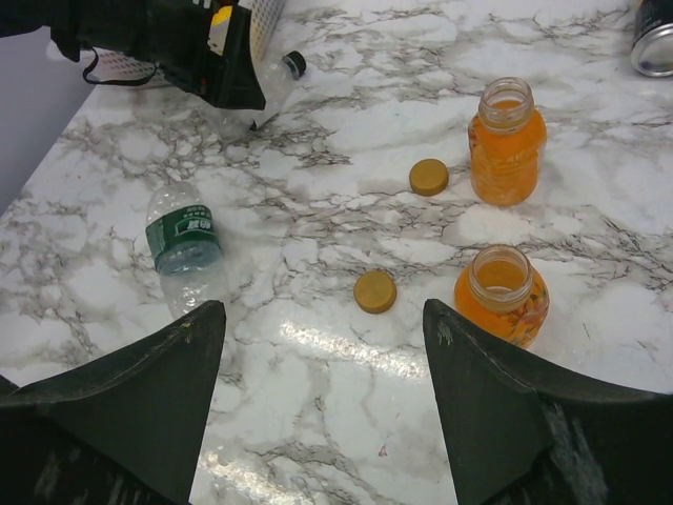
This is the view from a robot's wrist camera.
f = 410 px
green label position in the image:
(184, 247)
